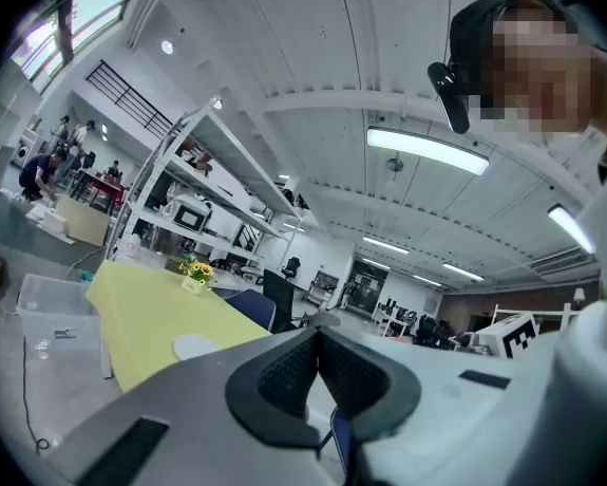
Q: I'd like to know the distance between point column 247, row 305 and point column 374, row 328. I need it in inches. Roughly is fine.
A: approx. 202 in
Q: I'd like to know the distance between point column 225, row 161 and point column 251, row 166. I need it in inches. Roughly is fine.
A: approx. 16 in
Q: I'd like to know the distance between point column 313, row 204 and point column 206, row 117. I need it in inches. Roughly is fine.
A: approx. 122 in
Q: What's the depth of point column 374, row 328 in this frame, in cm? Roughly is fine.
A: approx. 467 cm
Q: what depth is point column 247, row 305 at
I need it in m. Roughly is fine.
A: approx. 1.13 m
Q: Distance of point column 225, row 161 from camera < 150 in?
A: yep
